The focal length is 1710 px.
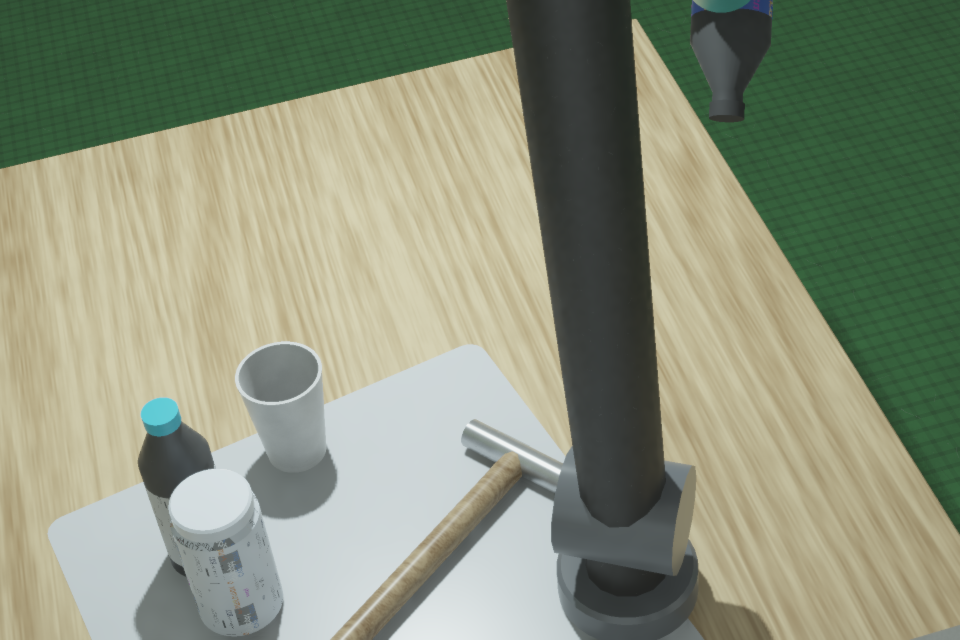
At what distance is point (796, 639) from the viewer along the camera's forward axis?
1.359 metres

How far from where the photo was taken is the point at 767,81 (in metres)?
3.306

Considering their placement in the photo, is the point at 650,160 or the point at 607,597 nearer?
the point at 607,597

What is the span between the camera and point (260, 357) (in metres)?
1.505

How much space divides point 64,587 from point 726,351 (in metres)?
0.633

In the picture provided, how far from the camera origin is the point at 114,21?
3652mm

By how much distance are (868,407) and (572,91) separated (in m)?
0.694

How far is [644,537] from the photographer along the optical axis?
128.9cm

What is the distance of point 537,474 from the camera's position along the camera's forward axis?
1478 mm

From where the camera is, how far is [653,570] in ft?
4.304

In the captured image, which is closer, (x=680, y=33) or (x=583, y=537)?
(x=583, y=537)

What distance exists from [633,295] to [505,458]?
1.410ft

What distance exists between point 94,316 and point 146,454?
1.218 feet

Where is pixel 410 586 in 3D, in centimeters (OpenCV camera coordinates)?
(-5.7, 21.9, 140.5)

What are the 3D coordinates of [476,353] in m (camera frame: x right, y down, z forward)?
(-0.003, 0.032, 1.618)

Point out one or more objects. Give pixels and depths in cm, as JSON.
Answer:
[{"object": "jar", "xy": [225, 552], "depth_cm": 132.6}, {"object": "bottle", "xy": [730, 52], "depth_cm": 143.2}]

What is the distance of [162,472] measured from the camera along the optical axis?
1364 mm

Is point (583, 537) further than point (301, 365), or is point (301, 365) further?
point (301, 365)
